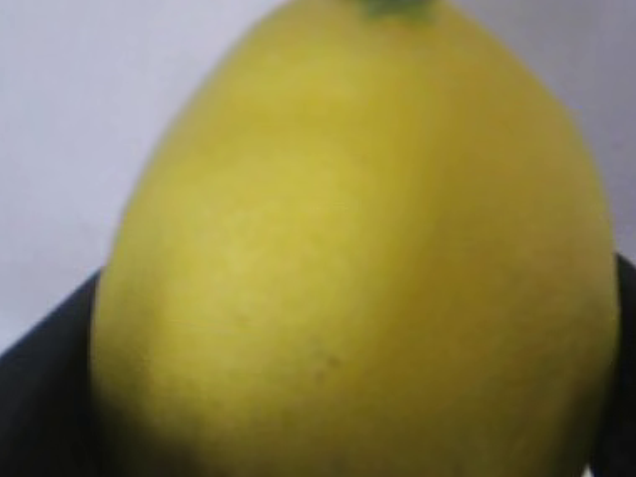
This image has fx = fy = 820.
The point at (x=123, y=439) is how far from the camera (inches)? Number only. 3.5
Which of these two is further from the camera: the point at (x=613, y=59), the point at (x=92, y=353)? point at (x=613, y=59)
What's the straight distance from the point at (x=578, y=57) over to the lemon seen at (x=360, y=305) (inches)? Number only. 3.4
